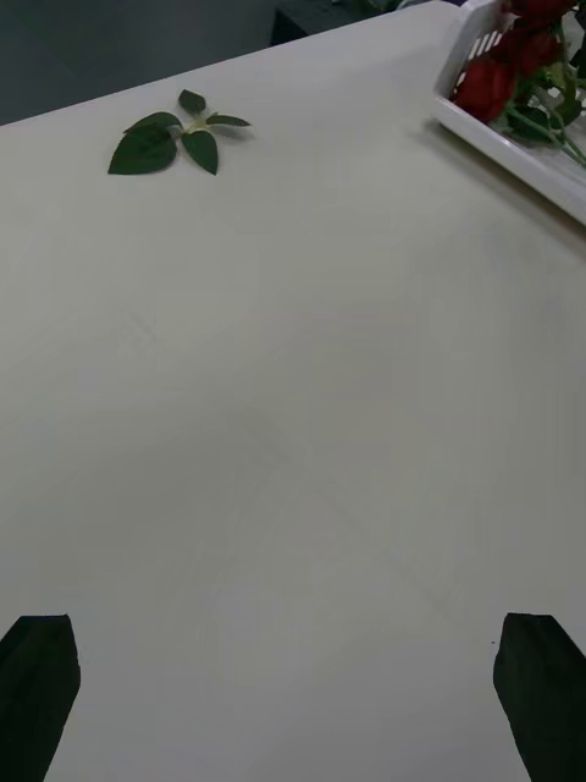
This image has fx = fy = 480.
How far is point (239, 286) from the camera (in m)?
0.398
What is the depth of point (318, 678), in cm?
26.7
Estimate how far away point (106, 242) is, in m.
0.386
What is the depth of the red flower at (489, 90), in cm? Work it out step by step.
Physical size ≈ 6.0 cm
Edge pixels: (466, 77), (507, 100)
Size in the image = √((507 − 466)² + (100 − 77)²) = 47 px
Distance from the camera = focal length × physical size ÷ size in the image = 480 × 6.0 ÷ 47 = 61.3 cm
